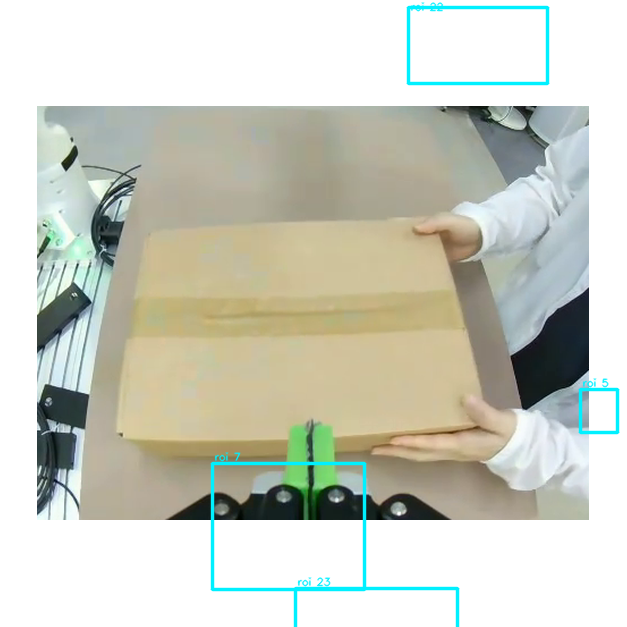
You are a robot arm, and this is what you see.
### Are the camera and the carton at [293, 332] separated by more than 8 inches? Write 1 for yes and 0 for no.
1

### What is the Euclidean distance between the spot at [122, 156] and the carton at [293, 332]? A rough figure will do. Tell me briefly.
That's roughly 79 inches.

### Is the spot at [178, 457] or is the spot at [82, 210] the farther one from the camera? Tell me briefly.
That would be the spot at [82, 210].

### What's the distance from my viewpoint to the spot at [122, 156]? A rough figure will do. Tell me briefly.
75 inches, roughly.

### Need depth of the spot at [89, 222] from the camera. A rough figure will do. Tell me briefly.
Close to 29 inches.

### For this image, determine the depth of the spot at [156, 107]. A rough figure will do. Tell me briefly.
Around 85 inches.

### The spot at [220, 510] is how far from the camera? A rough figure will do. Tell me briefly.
I'd estimate 4 inches.

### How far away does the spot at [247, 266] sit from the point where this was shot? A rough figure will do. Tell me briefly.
The depth is 17 inches.

